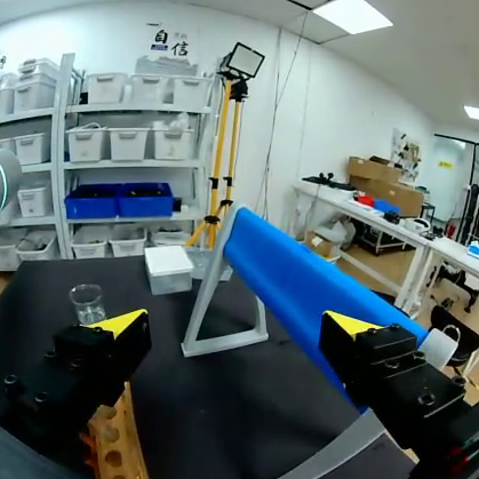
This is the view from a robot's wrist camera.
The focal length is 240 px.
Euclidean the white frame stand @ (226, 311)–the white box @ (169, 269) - 0.16 m
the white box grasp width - 0.11 m
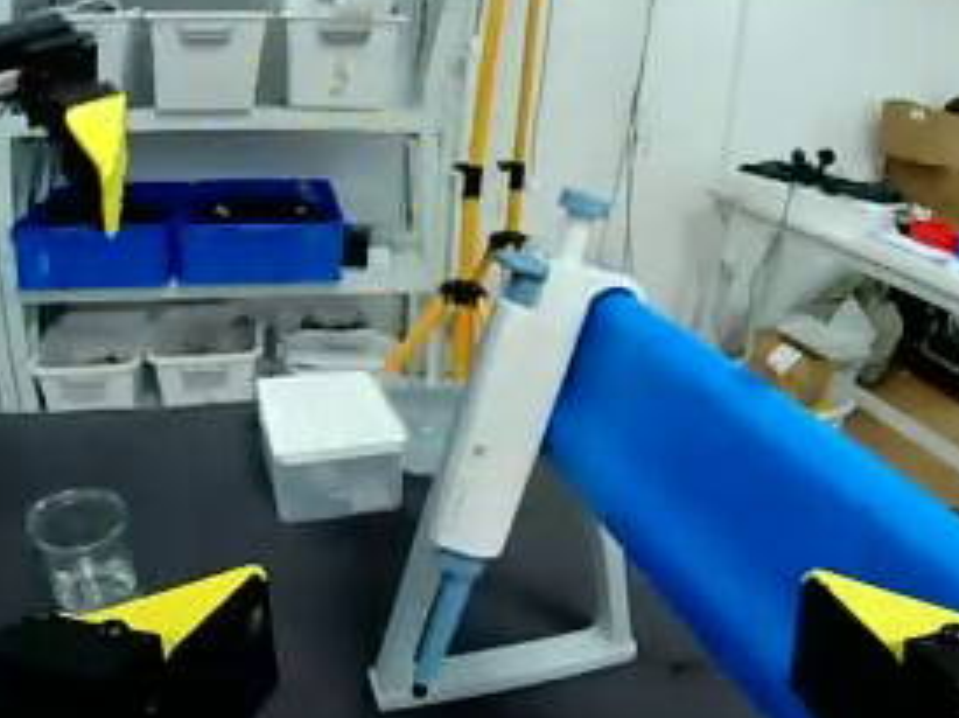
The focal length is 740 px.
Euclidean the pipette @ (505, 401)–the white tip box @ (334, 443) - 0.31 m
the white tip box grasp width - 0.11 m
